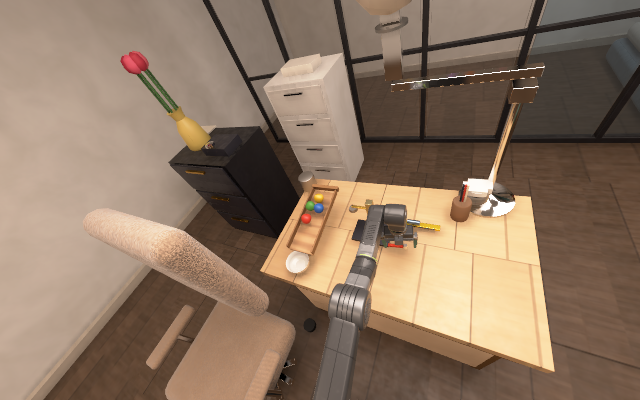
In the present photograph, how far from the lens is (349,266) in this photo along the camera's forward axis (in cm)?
107.1

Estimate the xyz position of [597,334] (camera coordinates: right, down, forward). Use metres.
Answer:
(1.536, 0.745, 1.274)

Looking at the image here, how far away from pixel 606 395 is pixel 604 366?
0.133 metres

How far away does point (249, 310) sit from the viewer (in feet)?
2.999

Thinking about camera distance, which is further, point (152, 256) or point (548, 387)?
point (548, 387)

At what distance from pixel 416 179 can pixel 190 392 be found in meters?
2.330

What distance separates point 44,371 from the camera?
2043 millimetres

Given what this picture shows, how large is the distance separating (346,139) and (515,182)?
1.529 metres

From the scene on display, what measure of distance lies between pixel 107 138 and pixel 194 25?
174.1 cm

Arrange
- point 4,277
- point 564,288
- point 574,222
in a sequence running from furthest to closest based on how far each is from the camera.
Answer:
point 4,277
point 574,222
point 564,288

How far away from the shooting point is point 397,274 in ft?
3.227

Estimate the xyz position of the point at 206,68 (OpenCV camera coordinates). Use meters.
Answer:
(-1.495, -1.732, 3.031)

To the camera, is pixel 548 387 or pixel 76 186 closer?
pixel 548 387

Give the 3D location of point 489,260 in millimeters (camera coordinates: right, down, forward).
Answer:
(673, 240, 914)

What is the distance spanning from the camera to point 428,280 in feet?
3.059

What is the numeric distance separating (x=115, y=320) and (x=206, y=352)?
1889 mm

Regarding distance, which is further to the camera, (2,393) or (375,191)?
(2,393)

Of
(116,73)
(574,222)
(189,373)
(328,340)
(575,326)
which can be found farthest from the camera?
(116,73)

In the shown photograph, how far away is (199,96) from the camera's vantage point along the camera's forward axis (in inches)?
117.77

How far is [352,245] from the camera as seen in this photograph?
1.137m

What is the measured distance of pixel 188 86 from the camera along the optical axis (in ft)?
9.363

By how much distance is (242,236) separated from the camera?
2.557m

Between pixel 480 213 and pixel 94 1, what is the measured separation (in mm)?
3439
